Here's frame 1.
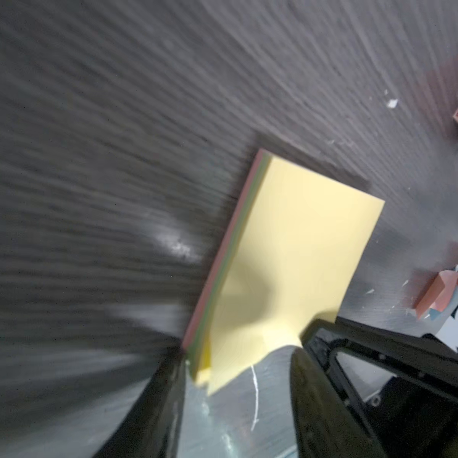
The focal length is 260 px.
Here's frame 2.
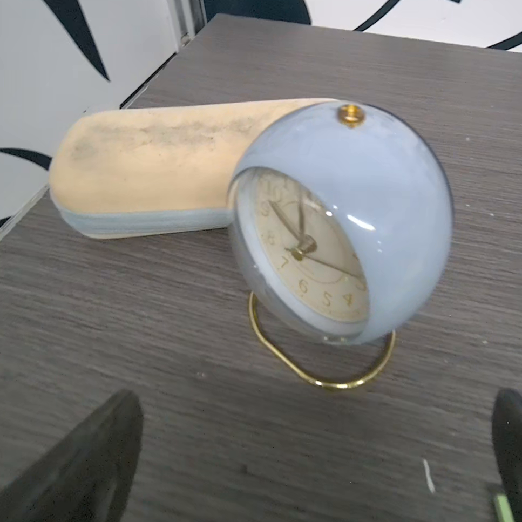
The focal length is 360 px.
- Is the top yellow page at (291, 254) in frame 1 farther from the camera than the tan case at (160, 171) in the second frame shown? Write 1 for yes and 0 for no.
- 0
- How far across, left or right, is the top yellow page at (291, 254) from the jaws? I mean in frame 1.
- 22 millimeters to the right
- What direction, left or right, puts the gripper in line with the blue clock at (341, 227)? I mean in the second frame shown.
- Right
